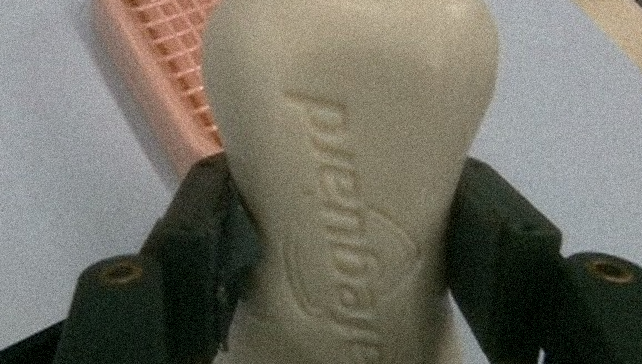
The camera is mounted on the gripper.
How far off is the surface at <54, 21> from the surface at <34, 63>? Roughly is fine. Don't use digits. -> one inch
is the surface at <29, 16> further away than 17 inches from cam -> no
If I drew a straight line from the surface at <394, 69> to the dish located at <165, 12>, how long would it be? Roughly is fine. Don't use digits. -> seven inches
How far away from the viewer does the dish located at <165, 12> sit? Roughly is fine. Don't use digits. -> nine inches
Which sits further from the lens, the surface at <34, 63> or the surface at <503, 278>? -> the surface at <34, 63>
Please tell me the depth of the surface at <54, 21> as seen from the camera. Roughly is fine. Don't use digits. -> eight inches
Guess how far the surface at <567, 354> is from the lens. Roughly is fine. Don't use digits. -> three inches
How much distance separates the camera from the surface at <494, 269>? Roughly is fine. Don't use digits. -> three inches
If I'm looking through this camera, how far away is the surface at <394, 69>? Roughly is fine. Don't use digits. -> three inches
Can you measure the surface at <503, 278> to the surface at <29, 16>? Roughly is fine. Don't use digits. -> nine inches
